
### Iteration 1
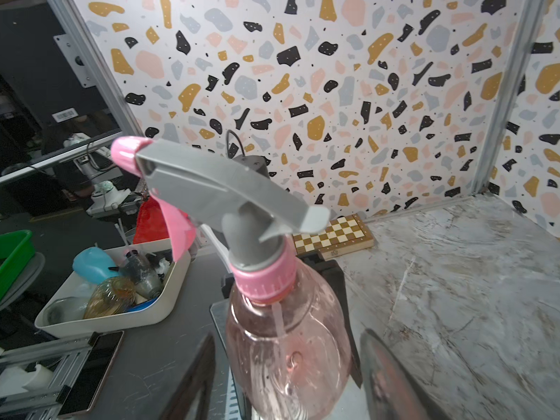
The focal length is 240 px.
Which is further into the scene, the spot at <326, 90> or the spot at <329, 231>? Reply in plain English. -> The spot at <329, 231>, I'd say.
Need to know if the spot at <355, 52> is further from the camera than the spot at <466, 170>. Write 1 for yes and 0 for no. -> 0
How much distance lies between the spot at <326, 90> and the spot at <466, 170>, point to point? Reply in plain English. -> About 0.557 metres apart.

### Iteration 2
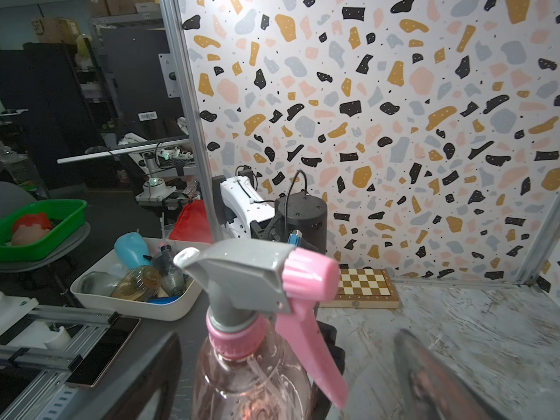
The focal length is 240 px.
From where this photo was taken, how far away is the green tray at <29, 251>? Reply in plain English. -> About 0.973 metres.
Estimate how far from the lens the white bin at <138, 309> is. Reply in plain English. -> Estimated at 0.653 metres.
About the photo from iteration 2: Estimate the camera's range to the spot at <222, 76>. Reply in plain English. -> That's 0.630 metres.
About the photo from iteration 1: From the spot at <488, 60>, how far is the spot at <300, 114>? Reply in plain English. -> About 0.514 metres.
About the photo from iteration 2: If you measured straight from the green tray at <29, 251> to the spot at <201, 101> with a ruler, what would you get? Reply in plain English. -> They're about 0.944 metres apart.
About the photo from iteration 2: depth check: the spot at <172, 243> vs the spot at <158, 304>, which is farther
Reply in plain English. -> The spot at <172, 243>.
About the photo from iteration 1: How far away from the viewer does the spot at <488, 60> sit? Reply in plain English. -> Looks like 0.603 metres.
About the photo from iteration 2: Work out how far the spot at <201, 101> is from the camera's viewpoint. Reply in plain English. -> Around 0.664 metres.
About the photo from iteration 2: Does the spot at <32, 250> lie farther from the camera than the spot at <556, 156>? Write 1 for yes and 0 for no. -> 1
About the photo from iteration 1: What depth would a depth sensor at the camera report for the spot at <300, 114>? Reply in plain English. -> Its depth is about 0.660 metres.
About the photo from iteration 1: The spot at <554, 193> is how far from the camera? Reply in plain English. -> Around 0.581 metres.
